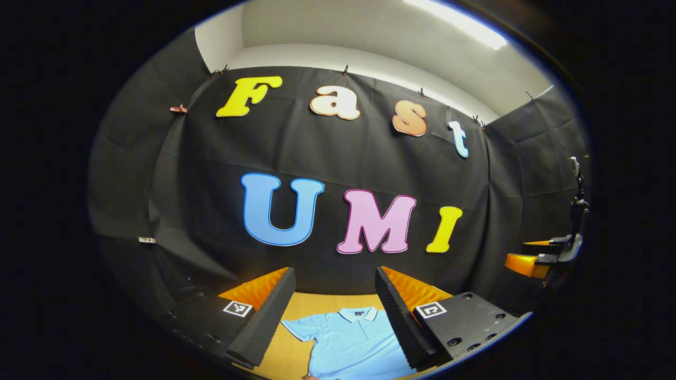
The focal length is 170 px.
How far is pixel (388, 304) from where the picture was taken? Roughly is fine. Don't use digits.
Ninety-two millimetres.
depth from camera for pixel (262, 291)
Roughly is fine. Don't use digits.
Ninety-two millimetres.
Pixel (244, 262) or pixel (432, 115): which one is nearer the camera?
Pixel (244, 262).
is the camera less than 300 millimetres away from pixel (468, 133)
No.
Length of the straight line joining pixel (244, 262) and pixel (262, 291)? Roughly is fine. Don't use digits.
Six hundred eighty-seven millimetres.
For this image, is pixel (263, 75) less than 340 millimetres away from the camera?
No.
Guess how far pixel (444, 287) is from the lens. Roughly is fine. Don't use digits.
Seven hundred twenty-two millimetres.
